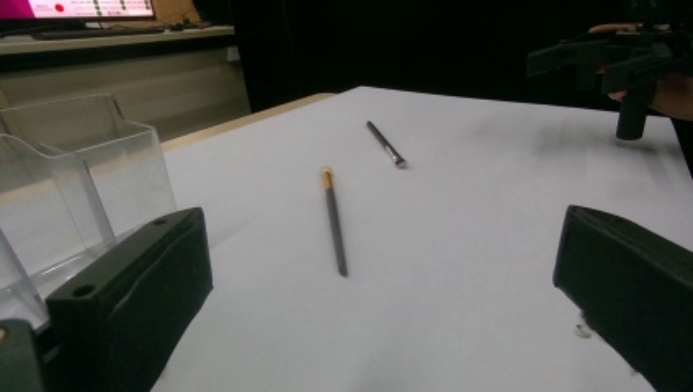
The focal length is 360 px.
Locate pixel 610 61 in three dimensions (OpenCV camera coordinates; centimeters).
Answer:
(27.0, -13.8, 36.0)

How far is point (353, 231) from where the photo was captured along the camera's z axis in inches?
10.60

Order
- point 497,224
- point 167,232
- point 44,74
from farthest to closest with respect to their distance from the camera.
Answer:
1. point 44,74
2. point 497,224
3. point 167,232

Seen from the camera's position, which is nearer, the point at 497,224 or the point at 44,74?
the point at 497,224

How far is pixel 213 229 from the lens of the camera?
27.3cm

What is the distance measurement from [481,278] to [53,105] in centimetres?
28.1

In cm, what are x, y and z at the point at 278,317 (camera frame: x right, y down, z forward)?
(-3.8, 6.7, 19.5)

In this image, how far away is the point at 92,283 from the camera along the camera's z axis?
57 mm

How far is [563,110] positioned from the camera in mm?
543

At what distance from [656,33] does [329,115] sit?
1.254ft

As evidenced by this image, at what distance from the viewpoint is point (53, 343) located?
5.5 centimetres

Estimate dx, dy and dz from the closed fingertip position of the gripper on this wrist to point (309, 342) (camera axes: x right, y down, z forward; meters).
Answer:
(-0.029, 0.067, 0.067)

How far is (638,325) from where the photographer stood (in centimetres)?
6.3

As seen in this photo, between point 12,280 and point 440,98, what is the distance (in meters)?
0.59

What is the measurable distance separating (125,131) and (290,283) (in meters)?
0.14

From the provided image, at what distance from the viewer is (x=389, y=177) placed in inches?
13.76

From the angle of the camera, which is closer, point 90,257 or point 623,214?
point 90,257

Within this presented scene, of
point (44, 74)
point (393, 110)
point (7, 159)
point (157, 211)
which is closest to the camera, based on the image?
point (7, 159)

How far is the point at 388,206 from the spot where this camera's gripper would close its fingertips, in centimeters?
18.9

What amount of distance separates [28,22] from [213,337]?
1.79 meters

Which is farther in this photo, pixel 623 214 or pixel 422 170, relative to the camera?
pixel 422 170

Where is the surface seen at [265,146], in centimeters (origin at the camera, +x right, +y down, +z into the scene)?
(-9.9, -6.0, 43.1)

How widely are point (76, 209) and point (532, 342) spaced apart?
245 mm

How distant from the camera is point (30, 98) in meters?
1.17

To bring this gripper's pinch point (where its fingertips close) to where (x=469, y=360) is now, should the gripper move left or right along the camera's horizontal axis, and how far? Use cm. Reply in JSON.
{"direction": "right", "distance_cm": 4.9}

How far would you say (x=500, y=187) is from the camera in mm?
331

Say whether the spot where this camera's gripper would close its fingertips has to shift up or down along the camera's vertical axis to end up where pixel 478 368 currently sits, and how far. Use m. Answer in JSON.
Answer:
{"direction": "down", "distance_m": 0.074}
